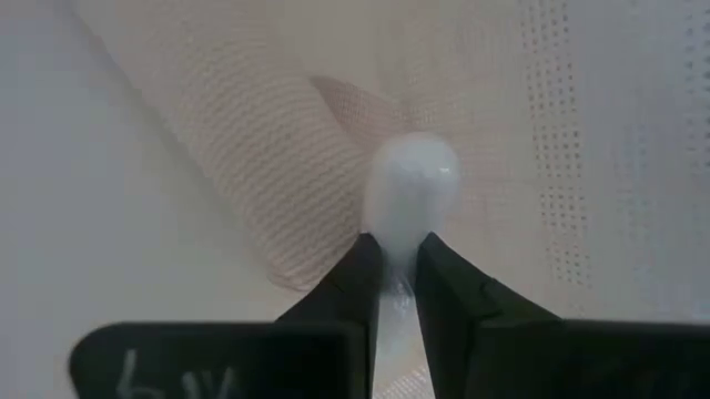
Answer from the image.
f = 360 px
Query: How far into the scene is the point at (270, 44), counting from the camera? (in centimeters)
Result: 14.4cm
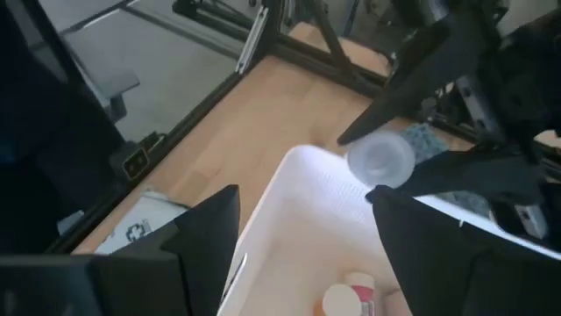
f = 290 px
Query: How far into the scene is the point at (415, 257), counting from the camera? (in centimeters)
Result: 7.9cm
